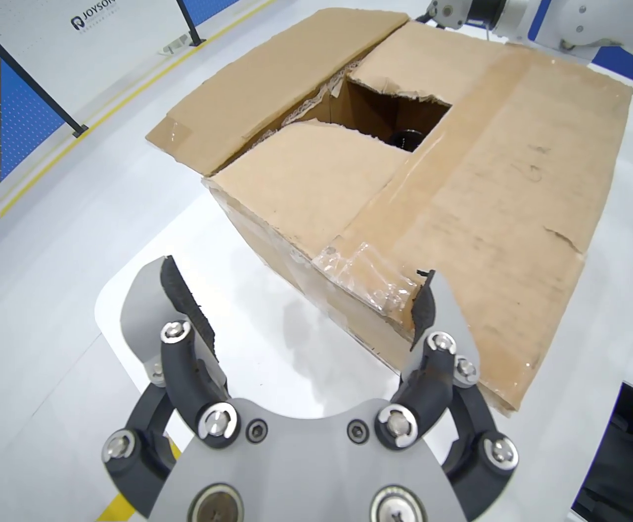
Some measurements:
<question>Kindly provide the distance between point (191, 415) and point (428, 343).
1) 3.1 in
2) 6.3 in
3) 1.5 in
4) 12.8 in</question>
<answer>1) 3.1 in</answer>
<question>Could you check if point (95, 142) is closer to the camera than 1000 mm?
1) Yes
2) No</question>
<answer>2) No</answer>
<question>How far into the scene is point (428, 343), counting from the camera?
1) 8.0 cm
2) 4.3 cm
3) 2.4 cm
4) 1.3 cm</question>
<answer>1) 8.0 cm</answer>
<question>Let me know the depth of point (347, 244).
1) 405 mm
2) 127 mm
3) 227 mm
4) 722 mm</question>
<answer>2) 127 mm</answer>
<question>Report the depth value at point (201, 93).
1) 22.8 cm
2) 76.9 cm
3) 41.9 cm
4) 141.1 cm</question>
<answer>1) 22.8 cm</answer>
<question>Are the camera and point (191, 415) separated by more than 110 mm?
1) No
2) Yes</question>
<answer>1) No</answer>
